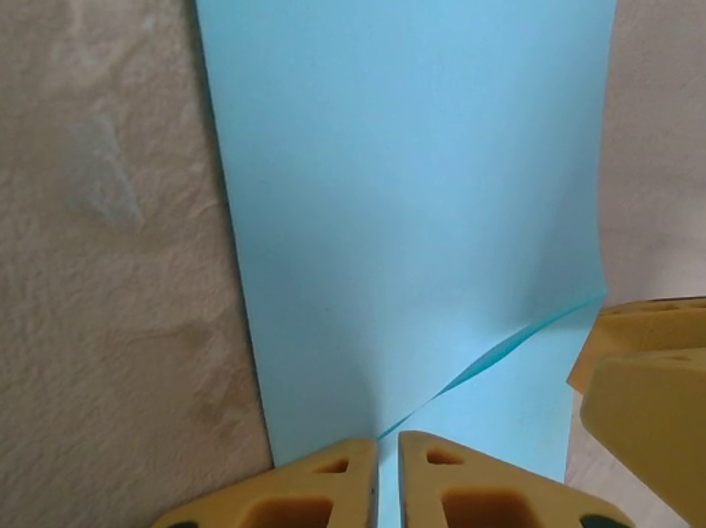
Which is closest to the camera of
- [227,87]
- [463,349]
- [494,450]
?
[227,87]

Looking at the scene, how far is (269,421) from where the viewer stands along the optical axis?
0.076 m

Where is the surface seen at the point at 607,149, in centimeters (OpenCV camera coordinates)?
(6.3, -2.9, 13.0)

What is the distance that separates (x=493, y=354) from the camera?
0.116m

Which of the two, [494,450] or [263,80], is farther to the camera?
[494,450]

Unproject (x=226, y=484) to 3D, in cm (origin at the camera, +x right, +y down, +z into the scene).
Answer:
(-1.7, 3.0, 7.5)

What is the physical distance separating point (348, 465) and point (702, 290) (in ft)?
0.735

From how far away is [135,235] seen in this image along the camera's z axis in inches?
2.26

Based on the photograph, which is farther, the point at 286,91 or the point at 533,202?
the point at 533,202

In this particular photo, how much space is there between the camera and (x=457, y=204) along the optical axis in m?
0.094

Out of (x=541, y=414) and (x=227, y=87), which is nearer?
(x=227, y=87)

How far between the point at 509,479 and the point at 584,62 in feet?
0.284

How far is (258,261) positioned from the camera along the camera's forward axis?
6.8 centimetres

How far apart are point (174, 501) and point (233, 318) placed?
2.5 cm

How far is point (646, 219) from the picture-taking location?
0.161 meters

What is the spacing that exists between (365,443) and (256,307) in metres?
0.032

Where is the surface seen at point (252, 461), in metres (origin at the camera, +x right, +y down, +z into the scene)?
(-0.014, 0.028, 0.077)

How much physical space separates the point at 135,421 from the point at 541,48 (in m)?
0.092

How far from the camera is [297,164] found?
0.226 ft

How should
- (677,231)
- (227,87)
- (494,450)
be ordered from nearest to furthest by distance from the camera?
(227,87), (494,450), (677,231)

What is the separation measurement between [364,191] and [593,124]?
0.237 feet

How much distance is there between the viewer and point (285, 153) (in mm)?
67

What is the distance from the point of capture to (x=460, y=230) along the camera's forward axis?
0.096 metres
